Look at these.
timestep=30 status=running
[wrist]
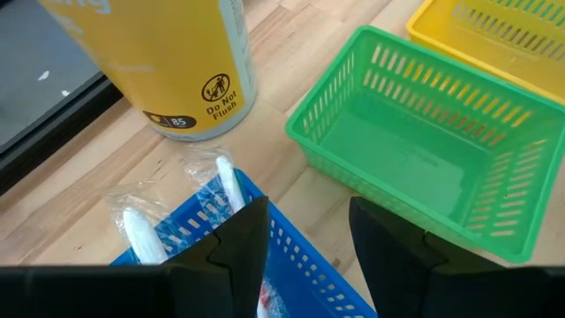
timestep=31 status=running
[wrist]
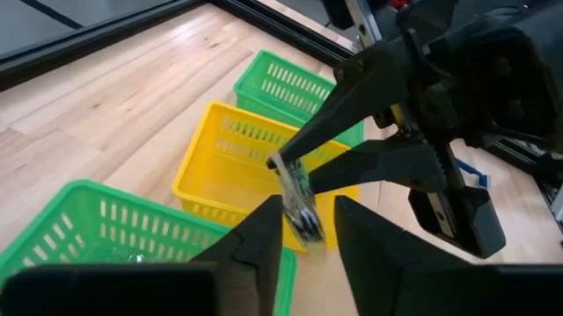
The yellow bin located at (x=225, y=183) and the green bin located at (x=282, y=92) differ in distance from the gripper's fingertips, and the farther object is the green bin.
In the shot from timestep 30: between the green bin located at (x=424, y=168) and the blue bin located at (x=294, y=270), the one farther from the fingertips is the green bin.
